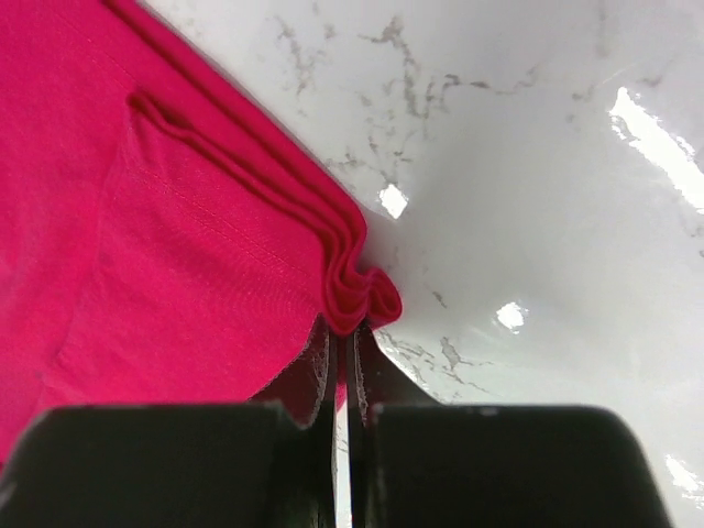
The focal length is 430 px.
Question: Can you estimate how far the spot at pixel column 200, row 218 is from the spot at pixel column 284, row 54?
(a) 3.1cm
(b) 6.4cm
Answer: b

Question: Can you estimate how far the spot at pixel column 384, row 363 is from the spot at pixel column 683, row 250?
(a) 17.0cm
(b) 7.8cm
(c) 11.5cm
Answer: b

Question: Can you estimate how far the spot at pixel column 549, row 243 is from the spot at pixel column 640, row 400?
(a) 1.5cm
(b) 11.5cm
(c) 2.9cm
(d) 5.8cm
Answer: d

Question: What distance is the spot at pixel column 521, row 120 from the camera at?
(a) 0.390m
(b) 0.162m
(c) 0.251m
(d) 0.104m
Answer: d

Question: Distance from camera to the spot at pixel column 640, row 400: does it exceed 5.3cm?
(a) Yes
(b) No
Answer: a

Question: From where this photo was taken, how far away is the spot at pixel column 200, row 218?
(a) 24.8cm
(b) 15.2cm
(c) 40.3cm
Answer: b

